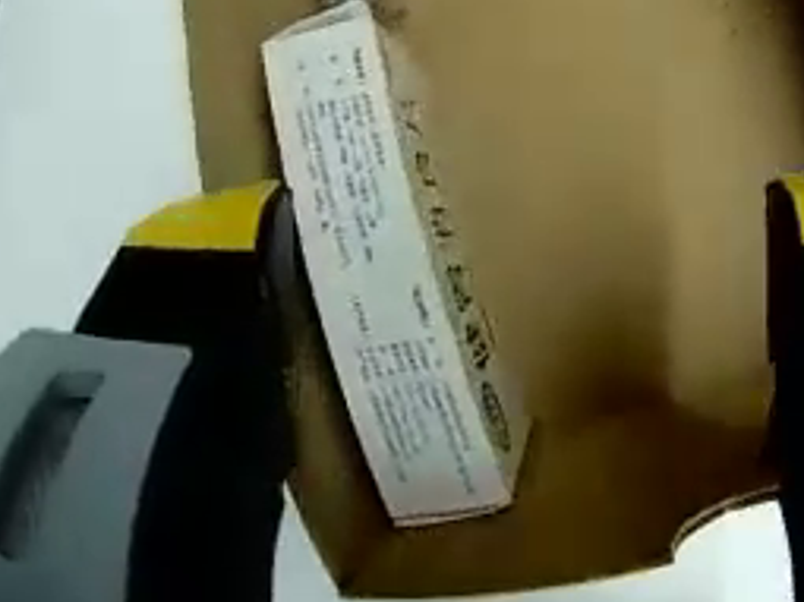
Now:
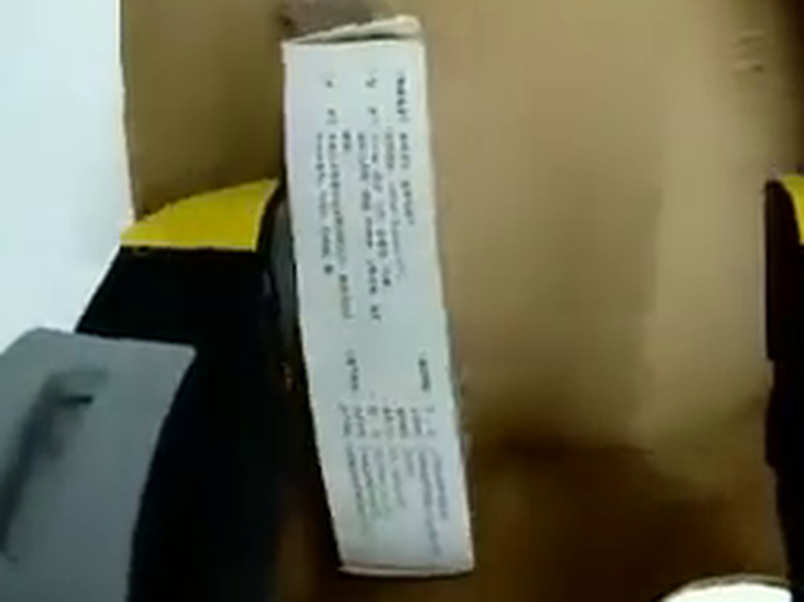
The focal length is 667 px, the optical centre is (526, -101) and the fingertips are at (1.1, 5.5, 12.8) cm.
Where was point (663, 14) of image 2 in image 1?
[664, 0]
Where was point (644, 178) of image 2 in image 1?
[657, 158]
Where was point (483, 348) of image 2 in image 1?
[511, 318]
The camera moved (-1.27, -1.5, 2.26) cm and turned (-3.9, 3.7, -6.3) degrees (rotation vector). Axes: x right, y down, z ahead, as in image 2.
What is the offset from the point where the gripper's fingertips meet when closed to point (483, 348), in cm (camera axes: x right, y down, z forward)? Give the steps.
In image 1: (511, 318)
Lens distortion: too large to triangulate
Depth by eye ≈ 14.7 cm
Right of the camera ≈ -1.1 cm
Down from the camera ≈ 11.9 cm
Offset = (right, down, depth) − fingertips = (-1.1, 11.9, 14.7) − (1.1, 5.5, 12.8) = (-2.2, 6.4, 1.9) cm
Between the fingers? no
